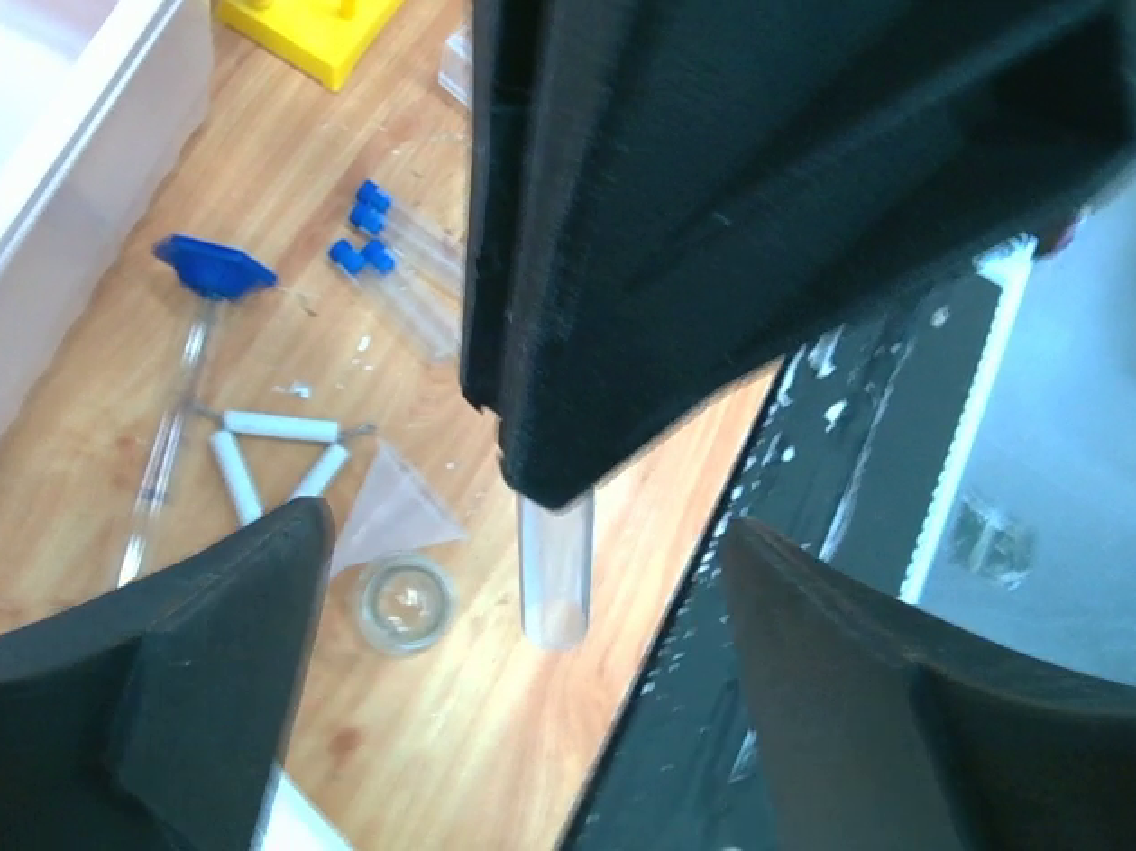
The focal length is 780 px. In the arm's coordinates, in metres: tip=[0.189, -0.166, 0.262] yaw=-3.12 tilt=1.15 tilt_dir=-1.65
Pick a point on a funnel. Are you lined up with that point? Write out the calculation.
Funnel: pixel (401, 518)
Spot straight below the gripper: (520, 523)
Gap right in the image ~ -0.011 m
Gap up in the image ~ 0.033 m
Image right, in the arm's axes = (cos(yaw), sin(yaw)) = (cos(-3.12), sin(-3.12)) = (-1.000, -0.022)
Image up, in the arm's axes = (-sin(yaw), cos(yaw)) = (0.022, -1.000)
Move = gap right * image right + gap up * image up = -0.011 * (-1.000, -0.022) + 0.033 * (0.022, -1.000) = (0.012, -0.033) m
Target = tip + move = (0.189, -0.166) + (0.012, -0.033) = (0.201, -0.199) m
Length of the move = sqrt(0.012**2 + (-0.033)**2) = 0.035 m
Lined up (within 0.02 m)? 0.035 >= 0.02, so no
